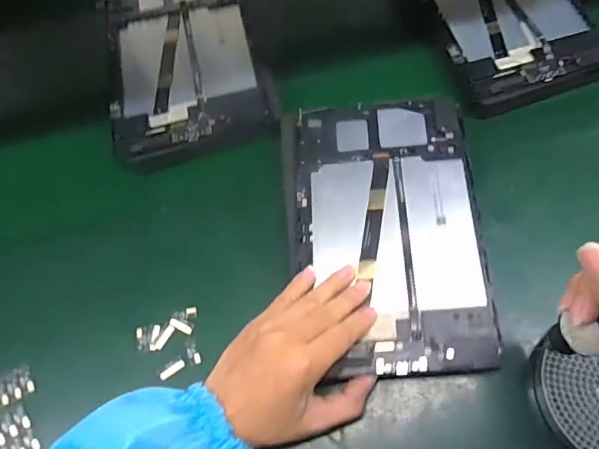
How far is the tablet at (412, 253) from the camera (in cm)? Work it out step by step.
Edges: (366, 105), (407, 378)
True span ≈ 22.6 cm
Span in pixels = √((407 - 366)² + (378 - 105)²) = 276 px
Focal length ≈ 480 px
Depth = focal length · true span / span in pixels = 480 · 22.6 / 276 = 39.3 cm
